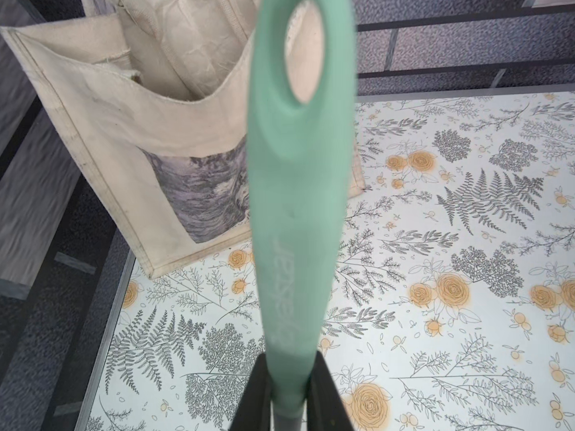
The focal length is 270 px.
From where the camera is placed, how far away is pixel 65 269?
36.7 centimetres

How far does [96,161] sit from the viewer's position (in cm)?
25.3

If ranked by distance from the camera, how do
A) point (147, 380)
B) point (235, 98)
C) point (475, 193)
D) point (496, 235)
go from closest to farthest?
point (235, 98), point (147, 380), point (496, 235), point (475, 193)

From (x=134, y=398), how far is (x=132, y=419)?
0.071ft

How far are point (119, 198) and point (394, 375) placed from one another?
1.223ft

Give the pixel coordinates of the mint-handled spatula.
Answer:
(296, 179)

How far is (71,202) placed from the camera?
1.229 feet

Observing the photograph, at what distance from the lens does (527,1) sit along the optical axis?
15.60 inches

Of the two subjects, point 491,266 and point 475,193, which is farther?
point 475,193

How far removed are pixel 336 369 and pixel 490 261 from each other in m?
0.25

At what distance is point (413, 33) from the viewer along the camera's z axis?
44.1cm

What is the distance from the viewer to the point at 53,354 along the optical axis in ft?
1.15

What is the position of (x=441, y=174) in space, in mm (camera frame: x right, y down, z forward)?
(245, -62, 431)

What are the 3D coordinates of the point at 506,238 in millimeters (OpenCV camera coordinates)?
(305, 29, 380)

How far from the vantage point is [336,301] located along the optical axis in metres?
0.37

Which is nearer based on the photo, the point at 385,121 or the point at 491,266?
the point at 491,266

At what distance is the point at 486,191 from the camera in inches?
16.20

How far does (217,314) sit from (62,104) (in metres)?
0.28
